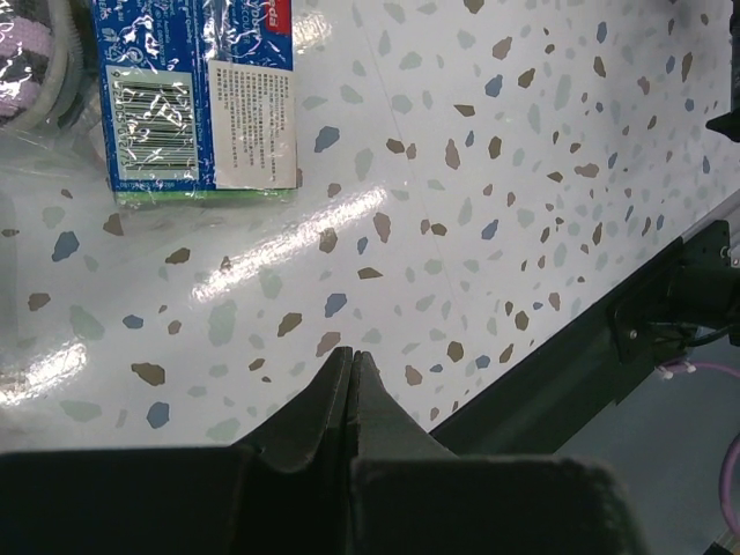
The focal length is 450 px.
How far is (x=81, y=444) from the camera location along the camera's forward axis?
23.8cm

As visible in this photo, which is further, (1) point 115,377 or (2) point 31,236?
(1) point 115,377

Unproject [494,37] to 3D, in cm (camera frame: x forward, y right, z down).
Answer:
(31.0, 8.1, -16.9)

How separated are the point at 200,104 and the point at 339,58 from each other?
0.382ft

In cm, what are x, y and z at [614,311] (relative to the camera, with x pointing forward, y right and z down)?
(42.6, 22.6, 2.9)

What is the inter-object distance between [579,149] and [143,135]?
0.332 m

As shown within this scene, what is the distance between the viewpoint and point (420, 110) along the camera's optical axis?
0.294 meters

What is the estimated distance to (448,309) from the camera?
340mm

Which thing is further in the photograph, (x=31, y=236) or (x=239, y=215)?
(x=239, y=215)

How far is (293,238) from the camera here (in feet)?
0.889

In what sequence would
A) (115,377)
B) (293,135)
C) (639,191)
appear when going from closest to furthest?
(293,135) → (115,377) → (639,191)

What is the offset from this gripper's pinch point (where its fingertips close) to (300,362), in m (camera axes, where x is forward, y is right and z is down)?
(0.142, -0.042, 0.028)

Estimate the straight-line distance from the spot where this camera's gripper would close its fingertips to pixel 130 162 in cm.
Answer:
11.1

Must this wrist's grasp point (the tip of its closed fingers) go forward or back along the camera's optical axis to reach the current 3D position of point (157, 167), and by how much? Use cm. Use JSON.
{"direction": "forward", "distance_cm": 2.3}

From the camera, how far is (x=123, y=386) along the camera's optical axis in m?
0.242

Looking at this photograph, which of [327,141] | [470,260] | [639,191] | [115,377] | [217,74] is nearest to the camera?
[217,74]

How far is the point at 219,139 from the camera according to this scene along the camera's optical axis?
0.588 ft

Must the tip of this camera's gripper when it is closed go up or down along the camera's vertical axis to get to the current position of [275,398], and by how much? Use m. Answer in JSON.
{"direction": "down", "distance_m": 0.050}

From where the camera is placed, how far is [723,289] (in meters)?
0.412

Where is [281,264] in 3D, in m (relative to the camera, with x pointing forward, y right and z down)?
(0.271, -0.057, -0.010)

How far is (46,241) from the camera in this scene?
212 millimetres

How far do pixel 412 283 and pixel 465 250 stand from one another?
51 mm

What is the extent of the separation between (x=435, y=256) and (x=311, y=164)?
0.364 ft

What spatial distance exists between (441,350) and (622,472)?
0.323 meters

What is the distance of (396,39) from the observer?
27.6 cm

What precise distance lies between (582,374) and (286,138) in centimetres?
36.5

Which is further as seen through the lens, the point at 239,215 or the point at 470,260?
the point at 470,260
